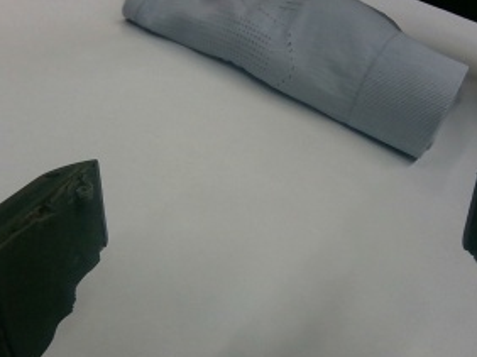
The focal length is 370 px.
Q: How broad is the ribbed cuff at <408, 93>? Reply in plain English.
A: 5.7 centimetres wide.
